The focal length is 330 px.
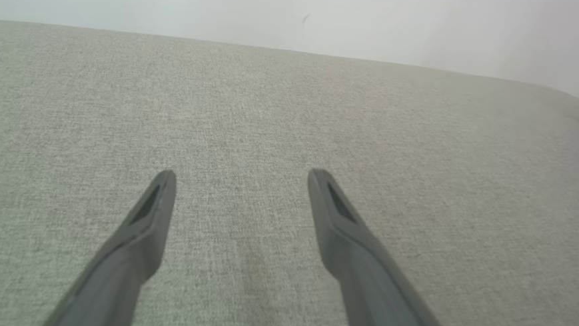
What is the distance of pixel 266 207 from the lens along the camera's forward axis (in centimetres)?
17.0

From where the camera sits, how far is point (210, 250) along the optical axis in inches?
5.60

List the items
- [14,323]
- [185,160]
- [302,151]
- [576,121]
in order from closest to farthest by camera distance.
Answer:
[14,323] → [185,160] → [302,151] → [576,121]

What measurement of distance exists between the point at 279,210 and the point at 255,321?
2.32 inches

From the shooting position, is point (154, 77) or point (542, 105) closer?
point (154, 77)

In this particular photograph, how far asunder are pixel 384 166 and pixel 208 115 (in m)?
0.123

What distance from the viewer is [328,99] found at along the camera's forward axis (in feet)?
0.929

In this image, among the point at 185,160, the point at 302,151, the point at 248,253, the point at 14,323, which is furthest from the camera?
the point at 302,151

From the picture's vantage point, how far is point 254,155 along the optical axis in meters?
0.197

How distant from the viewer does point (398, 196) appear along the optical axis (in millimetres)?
206

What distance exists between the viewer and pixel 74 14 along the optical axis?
0.438 metres

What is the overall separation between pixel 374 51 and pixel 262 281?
58.2 centimetres

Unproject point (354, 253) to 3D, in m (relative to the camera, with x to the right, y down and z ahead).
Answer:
(0.015, 0.021, 0.079)

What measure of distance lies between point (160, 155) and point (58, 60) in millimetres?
143

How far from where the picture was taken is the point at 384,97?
1.043ft

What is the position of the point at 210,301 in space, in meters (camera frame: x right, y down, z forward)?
(-0.032, 0.057, 0.126)

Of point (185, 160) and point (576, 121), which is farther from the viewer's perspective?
point (576, 121)

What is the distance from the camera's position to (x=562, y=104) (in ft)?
1.512

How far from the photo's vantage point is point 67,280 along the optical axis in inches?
4.46

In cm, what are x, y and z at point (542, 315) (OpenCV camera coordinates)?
(12.7, 7.7, 17.4)

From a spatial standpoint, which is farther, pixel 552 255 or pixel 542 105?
pixel 542 105

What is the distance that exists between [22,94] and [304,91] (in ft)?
0.695

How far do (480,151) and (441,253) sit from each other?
132 millimetres
